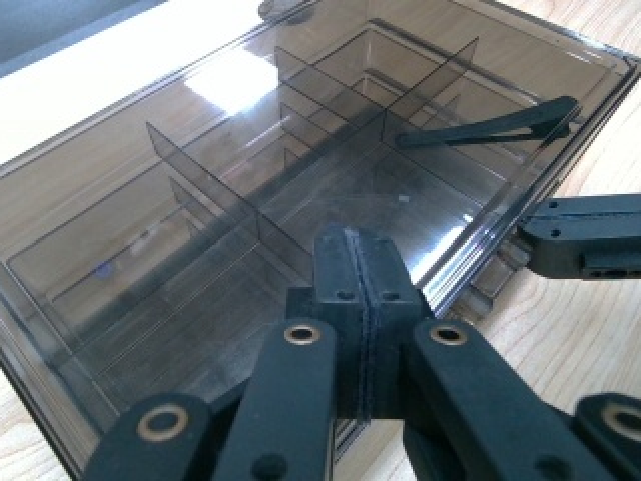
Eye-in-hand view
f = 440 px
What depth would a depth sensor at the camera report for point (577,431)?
The distance from the camera to point (577,431) is 6 centimetres.
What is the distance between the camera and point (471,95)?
The distance from the camera to point (471,95) is 23 centimetres.
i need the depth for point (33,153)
Point (33,153) is at a depth of 14 centimetres.
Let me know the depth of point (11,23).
The distance between the lens and point (11,23) is 127 centimetres.
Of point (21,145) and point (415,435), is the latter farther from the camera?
no
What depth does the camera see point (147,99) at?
Seen from the camera, point (147,99) lies at a depth of 16 centimetres.
